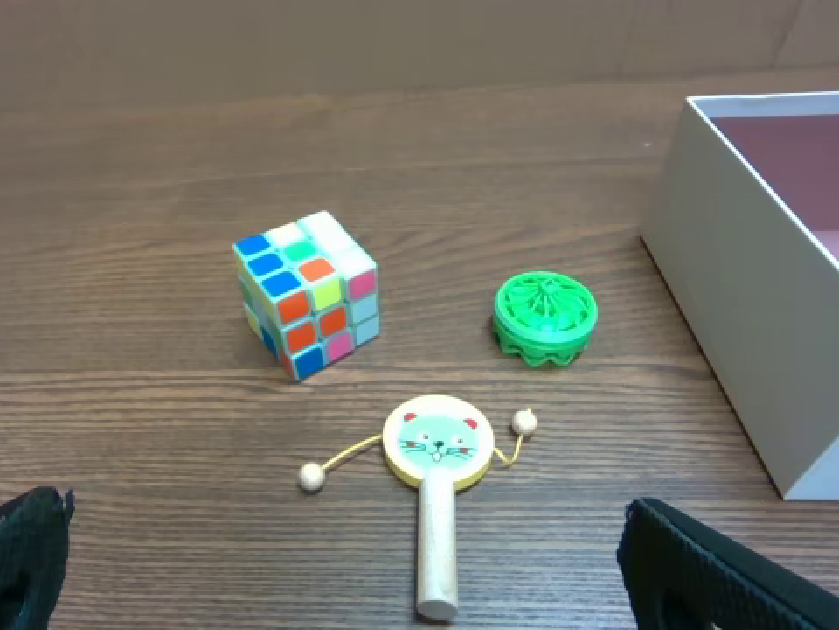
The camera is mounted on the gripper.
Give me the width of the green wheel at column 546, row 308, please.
2 in
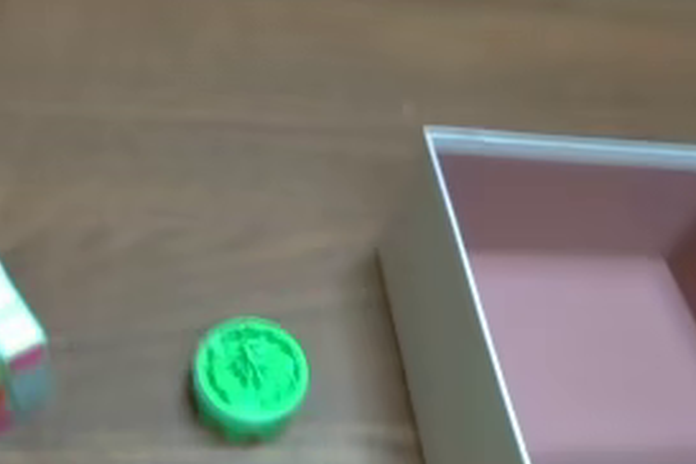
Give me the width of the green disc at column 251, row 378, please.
2 in
